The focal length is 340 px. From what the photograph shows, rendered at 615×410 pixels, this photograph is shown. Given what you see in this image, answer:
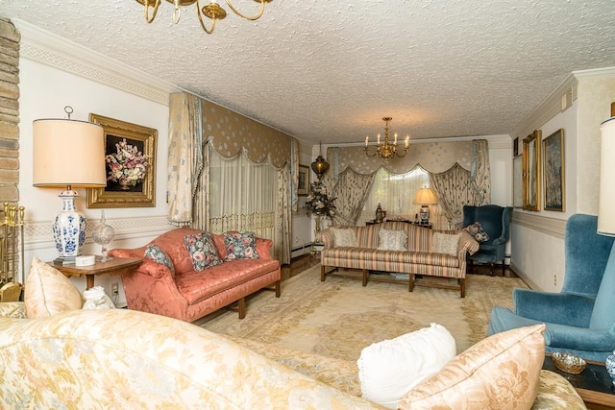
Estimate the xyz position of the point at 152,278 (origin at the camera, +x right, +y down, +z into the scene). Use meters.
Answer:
(-1.29, 0.61, 2.84)

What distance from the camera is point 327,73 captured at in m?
3.37

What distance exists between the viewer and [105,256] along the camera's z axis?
2.79 metres

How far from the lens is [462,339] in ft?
9.70

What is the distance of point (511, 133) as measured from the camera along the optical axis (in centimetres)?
614

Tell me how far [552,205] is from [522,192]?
145 centimetres

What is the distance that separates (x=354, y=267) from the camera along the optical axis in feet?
16.2

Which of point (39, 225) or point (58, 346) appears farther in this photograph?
point (39, 225)

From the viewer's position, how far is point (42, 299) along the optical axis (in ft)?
4.32

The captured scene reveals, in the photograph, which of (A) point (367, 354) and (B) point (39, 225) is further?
(B) point (39, 225)

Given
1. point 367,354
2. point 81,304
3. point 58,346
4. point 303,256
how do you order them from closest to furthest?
point 58,346 < point 367,354 < point 81,304 < point 303,256

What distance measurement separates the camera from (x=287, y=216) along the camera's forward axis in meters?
6.40

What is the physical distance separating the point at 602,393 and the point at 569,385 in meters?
0.32

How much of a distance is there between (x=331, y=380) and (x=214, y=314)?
96.6 inches

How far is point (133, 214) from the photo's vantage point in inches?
138

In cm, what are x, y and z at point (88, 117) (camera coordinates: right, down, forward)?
(-193, -77, 303)

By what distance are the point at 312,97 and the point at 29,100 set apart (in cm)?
275

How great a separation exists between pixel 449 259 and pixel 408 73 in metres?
2.41

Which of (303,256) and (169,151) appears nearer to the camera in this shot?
(169,151)

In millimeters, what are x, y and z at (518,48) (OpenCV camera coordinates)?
(1724, -1280, 2799)

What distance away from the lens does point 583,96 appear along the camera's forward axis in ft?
10.9

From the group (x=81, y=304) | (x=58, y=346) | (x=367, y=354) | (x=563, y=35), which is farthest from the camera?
(x=563, y=35)

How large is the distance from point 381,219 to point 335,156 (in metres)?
1.73
